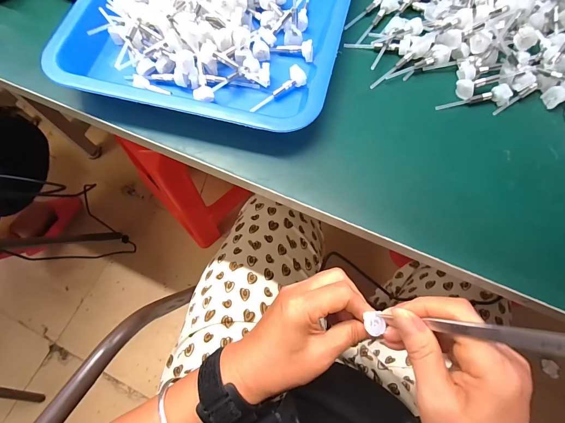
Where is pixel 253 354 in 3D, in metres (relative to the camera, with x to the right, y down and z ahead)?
(-0.023, 0.113, 0.240)

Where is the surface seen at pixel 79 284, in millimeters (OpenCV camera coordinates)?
(-659, 237, 988)

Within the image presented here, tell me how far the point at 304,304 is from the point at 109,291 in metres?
0.950

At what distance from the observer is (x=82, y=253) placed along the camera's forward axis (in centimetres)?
99.2

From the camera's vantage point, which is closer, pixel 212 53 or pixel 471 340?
pixel 471 340

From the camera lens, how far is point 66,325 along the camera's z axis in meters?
0.953

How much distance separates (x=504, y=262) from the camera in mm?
250

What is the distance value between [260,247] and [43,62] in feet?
1.106

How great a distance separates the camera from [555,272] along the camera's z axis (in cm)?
25.1

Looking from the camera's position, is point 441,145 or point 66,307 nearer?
point 441,145

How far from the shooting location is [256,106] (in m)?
0.288

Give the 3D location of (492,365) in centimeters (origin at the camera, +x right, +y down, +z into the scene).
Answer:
(12.3, 9.1, 17.9)

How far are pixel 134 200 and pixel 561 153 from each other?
111.6 centimetres

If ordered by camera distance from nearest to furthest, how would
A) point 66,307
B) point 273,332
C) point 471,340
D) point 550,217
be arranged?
point 471,340, point 273,332, point 550,217, point 66,307

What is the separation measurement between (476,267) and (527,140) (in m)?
0.138

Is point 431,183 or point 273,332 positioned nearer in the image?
point 273,332

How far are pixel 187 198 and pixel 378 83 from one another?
1.930ft

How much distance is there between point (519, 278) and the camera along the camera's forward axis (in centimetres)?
24.5

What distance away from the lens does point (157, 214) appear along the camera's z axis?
3.388 feet

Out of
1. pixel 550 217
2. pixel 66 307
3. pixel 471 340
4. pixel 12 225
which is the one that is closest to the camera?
pixel 471 340

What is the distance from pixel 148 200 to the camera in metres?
1.062

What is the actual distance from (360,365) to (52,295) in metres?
1.025

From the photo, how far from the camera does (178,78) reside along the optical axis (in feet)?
0.949
